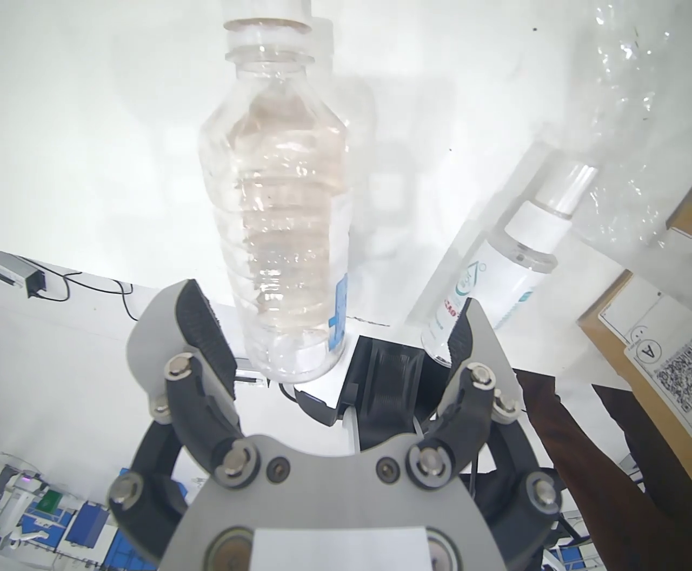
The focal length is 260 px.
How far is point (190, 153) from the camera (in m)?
0.141
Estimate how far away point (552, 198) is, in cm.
12.2
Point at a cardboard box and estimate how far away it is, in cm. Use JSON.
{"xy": [616, 324], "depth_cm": 16.6}
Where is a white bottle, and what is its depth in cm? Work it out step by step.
Pixel: (515, 258)
Edge pixels: (430, 355), (594, 167)
Apparent size = √((594 - 430)² + (355 - 167)²) = 249 px
True size ≈ 13.8 cm
Depth = focal length · true size / apparent size = 260 · 13.8 / 249 = 14.4 cm
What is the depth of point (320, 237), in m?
0.105
